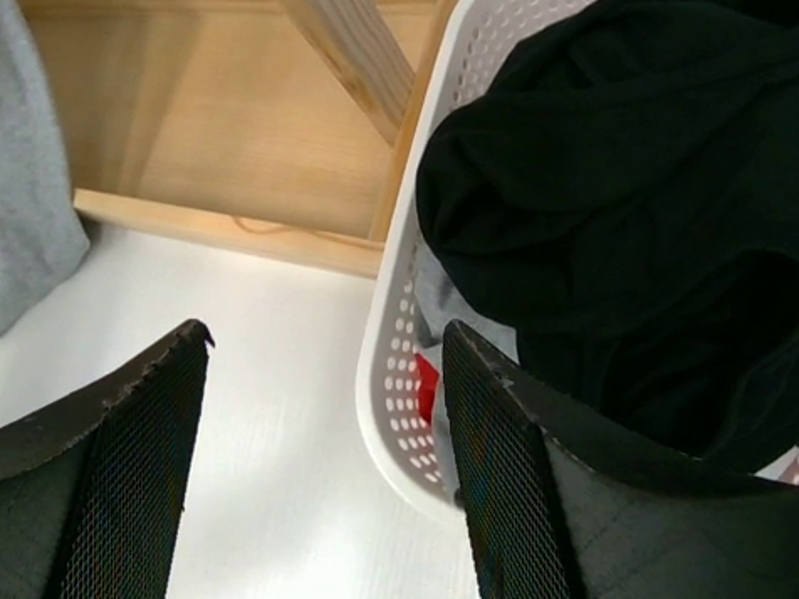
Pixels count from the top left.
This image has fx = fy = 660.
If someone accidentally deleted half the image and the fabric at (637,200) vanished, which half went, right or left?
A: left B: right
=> B
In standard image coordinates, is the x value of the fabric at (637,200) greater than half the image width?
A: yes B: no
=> A
